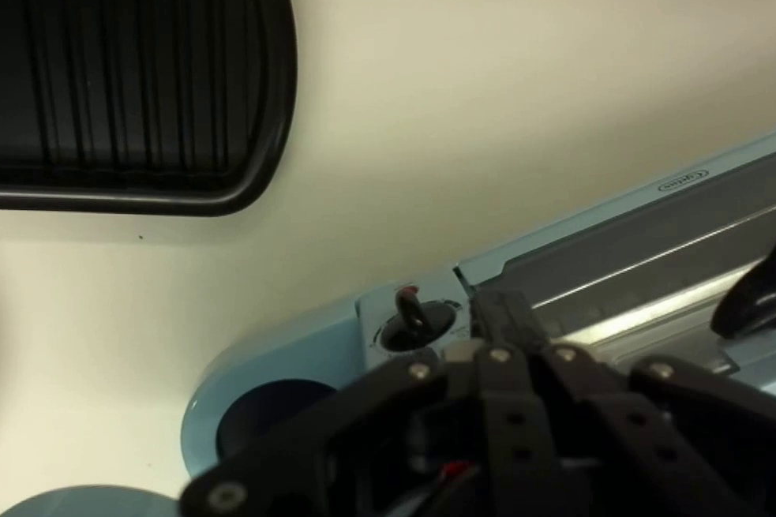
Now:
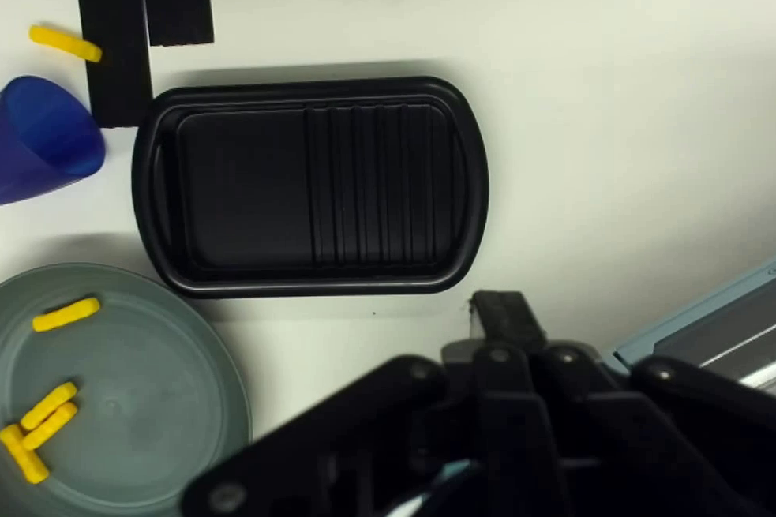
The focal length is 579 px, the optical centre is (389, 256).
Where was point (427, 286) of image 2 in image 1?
[213, 204]
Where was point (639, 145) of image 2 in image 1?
[507, 32]
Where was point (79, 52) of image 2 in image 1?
out of view
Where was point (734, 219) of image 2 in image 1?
[610, 142]
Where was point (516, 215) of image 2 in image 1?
[340, 114]
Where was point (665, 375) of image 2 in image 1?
on the gripper
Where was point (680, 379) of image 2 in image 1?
on the gripper
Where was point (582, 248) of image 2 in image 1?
[425, 166]
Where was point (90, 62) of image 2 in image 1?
out of view
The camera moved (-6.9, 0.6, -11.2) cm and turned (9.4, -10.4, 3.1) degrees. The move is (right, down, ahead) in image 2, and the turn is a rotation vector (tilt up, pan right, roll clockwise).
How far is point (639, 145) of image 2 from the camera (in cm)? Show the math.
Match in image 1: (507, 32)
Lens distortion: small
Without the rotation = (507, 32) rotated by (-9.4, 10.4, -3.1) degrees = (603, 118)
Shift in x = 603 - 639 = -36 px
Pixels from centre = 603 - 389 = 214 px
Depth = (focal length × move right - pixels from centre × move ahead) / shift = (579 × (-6.9) - 214 × (-11.2)) / (-36) = (-3995.1 - (-2396.8)) / (-36) = -1598.3 / (-36) = 44.4 cm
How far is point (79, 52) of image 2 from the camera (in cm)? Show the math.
Match in image 1: out of view, so can't triangulate
Depth ≈ 44.1 cm
